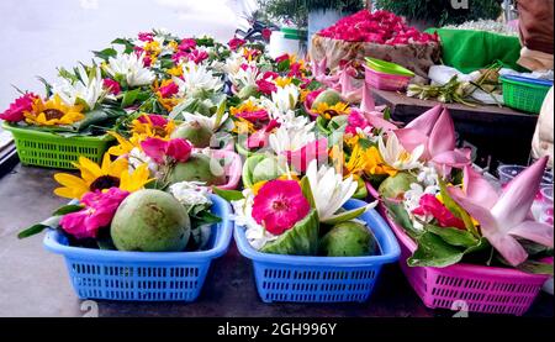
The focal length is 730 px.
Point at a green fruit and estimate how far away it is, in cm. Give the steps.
Location: (151, 224)
Endpoints: (112, 222), (190, 224)
Apparent size = √((190 − 112)² + (224 − 222)²) = 78 px
True size ≈ 11.0 cm
Depth = focal length × true size / apparent size = 730 × 11.0 / 78 = 102.9 cm
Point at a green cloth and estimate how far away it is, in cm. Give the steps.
Location: (477, 50)
Endpoints: (426, 31), (519, 54)
Apparent size = √((519 − 426)² + (54 − 31)²) = 96 px
True size ≈ 27.7 cm
Depth = focal length × true size / apparent size = 730 × 27.7 / 96 = 210.6 cm
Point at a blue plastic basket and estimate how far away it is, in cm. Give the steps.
Location: (143, 267)
Endpoints: (69, 277), (225, 252)
Apparent size = √((225 − 69)² + (277 − 252)²) = 158 px
True size ≈ 22.2 cm
Depth = focal length × true size / apparent size = 730 × 22.2 / 158 = 102.6 cm
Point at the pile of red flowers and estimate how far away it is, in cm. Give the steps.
Location: (376, 30)
Endpoints: (320, 31), (437, 36)
Apparent size = √((437 − 320)² + (36 − 31)²) = 117 px
True size ≈ 35.8 cm
Depth = focal length × true size / apparent size = 730 × 35.8 / 117 = 223.4 cm
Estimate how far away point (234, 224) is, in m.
1.095
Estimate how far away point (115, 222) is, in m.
1.044
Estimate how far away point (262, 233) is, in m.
1.061
